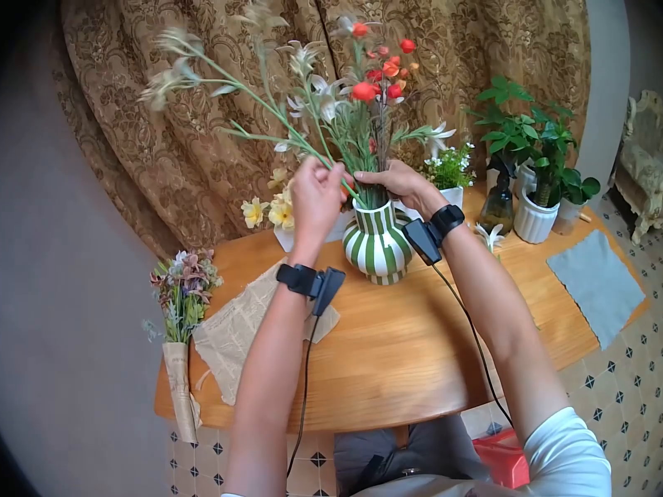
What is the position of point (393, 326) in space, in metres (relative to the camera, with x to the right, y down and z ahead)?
(0.123, 0.156, 0.485)

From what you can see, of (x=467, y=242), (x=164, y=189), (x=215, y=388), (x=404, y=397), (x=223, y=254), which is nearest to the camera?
(x=467, y=242)

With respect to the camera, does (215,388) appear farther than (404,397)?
Yes

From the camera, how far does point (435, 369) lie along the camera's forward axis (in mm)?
398

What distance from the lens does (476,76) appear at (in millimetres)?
672

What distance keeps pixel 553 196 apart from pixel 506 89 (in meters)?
0.27

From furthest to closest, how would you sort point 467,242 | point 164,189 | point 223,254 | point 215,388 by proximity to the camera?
point 164,189
point 223,254
point 215,388
point 467,242

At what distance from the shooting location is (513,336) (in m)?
0.24

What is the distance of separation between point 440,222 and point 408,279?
243 millimetres

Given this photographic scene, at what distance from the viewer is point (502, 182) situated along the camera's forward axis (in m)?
0.46

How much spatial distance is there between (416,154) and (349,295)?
1.984 feet

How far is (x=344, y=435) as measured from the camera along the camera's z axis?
54.0 cm

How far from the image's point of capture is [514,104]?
2.038 ft

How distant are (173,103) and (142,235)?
2.204 feet

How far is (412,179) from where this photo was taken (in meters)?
0.37

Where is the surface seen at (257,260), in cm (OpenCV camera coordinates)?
(-22.8, 3.5, 76.6)

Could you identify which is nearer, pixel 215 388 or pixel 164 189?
pixel 215 388

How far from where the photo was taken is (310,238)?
0.33m

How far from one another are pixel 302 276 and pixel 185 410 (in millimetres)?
473

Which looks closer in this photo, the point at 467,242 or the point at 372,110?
the point at 467,242

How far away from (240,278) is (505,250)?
0.73m

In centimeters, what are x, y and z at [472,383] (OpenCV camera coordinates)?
(25.1, 24.3, 36.2)

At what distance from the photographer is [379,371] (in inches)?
16.73
